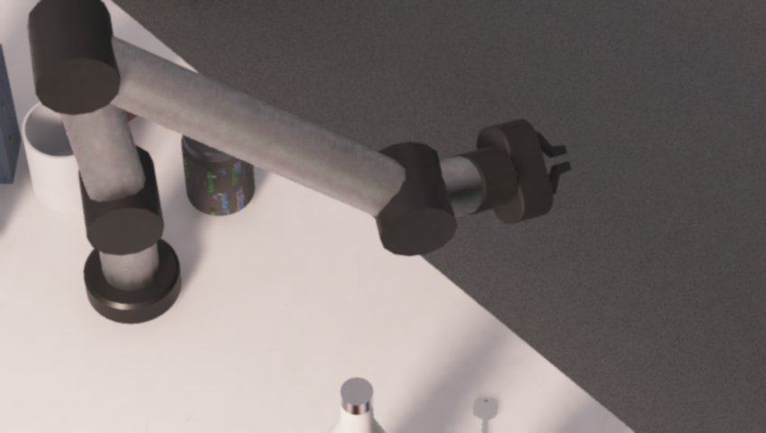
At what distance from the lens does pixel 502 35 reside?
340.5 cm

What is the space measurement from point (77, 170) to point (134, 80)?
33.6cm

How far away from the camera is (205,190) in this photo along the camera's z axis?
225.1 cm

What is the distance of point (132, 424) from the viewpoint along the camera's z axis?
2129 millimetres

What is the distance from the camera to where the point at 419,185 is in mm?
2037

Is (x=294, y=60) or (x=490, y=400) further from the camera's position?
(x=294, y=60)

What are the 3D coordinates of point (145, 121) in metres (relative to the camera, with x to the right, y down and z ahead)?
(-0.269, -0.108, 2.373)

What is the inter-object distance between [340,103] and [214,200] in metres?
1.072

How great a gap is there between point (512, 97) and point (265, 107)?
1.377m

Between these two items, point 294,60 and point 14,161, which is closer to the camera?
point 14,161

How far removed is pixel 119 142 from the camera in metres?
2.005

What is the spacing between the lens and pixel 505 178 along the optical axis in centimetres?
210.8

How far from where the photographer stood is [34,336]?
219.4cm

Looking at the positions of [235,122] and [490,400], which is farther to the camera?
[490,400]

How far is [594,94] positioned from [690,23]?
22.7 centimetres

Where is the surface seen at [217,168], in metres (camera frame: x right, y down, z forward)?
(-0.176, -0.051, 2.218)

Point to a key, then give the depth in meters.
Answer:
(485, 410), 2.138 meters

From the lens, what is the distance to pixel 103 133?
6.501 ft
